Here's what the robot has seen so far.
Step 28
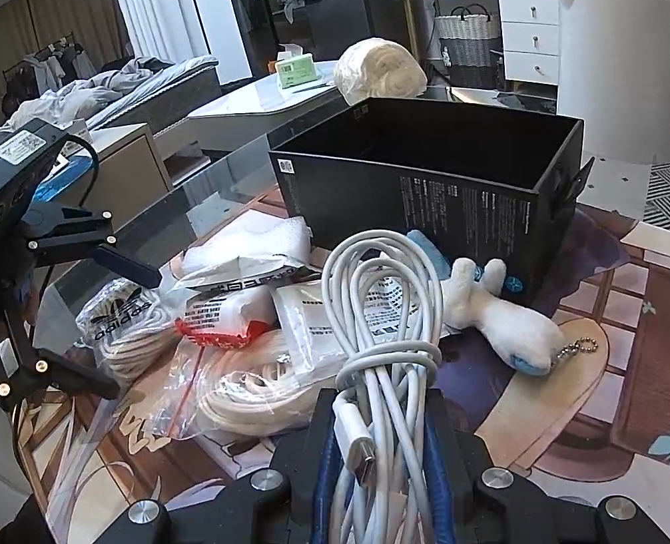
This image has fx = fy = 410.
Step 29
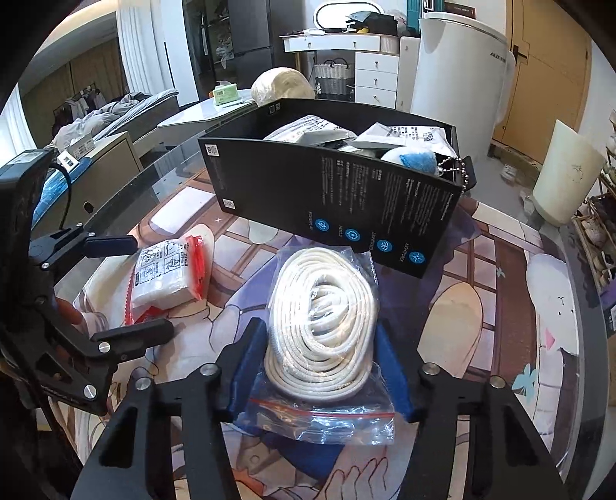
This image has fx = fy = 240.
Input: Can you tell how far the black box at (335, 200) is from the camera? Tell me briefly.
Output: Depth: 5.3 in.
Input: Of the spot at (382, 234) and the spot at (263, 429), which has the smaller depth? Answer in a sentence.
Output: The closer one is the spot at (263, 429).
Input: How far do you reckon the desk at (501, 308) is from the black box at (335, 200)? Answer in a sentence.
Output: That's roughly 5.5 in.
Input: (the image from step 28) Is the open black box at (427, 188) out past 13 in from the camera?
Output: no
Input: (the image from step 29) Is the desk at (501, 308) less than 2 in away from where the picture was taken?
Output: no
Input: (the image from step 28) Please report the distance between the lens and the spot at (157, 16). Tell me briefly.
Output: 112.4 in from the camera.
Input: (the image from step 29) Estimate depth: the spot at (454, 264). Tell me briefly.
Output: Around 6.2 in.
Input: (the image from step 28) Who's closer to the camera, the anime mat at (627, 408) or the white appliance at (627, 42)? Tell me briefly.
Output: the anime mat
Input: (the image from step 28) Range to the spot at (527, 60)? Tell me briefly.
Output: Roughly 65.3 in from the viewpoint.
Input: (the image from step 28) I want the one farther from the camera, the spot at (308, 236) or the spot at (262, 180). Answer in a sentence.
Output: The spot at (262, 180), it's more distant.
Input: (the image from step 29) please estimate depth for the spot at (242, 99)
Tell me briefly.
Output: 36.0 in or so.
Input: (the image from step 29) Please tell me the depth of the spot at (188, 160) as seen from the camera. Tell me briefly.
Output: About 11.7 in from the camera.
